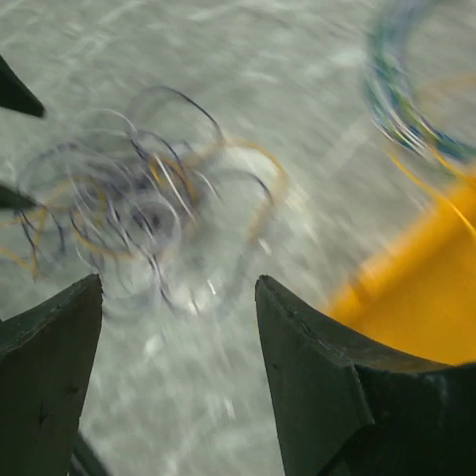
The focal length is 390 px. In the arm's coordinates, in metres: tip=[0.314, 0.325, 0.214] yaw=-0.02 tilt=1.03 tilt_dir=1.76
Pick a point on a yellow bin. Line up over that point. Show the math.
Yellow bin: pixel (425, 299)
Where the gripper would land: (263, 284)
Error right in the image: about 0.122 m
Error up in the image: about -0.012 m
Image right, in the arm's axes = (cos(yaw), sin(yaw)) = (cos(-0.02), sin(-0.02)) = (1.000, -0.020)
Image up, in the arm's axes = (-sin(yaw), cos(yaw)) = (0.020, 1.000)
Move = error right * image right + error up * image up = 0.122 * (1.000, -0.020) + (-0.012) * (0.020, 1.000) = (0.122, -0.014) m
Goal = tip + move = (0.314, 0.325) + (0.122, -0.014) = (0.436, 0.311) m
Length of the move = sqrt(0.122^2 + (-0.014)^2) = 0.123 m
Lined up before the move (within 0.02 m)? 0.123 >= 0.02, so no
